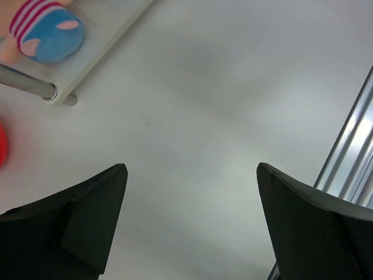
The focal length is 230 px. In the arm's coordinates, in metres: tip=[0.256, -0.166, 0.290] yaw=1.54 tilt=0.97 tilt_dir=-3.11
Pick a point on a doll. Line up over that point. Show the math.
Doll: pixel (43, 32)
Spot straight below the gripper: (207, 165)
Error right in the picture ≈ -0.218 m
Error up in the picture ≈ 0.184 m
Picture right, in the arm's axes = (cos(yaw), sin(yaw)) = (cos(1.54), sin(1.54)) = (0.031, 1.000)
Picture up, in the arm's axes = (-sin(yaw), cos(yaw)) = (-1.000, 0.031)
Move = error right × picture right + error up × picture up = -0.218 × (0.031, 1.000) + 0.184 × (-1.000, 0.031) = (-0.191, -0.212) m
New position = tip + move = (0.256, -0.166) + (-0.191, -0.212) = (0.065, -0.378) m
Length of the move = √((-0.191)² + (-0.212)²) = 0.285 m
Lined up already (within 0.02 m)? 0.285 ≥ 0.02, so no
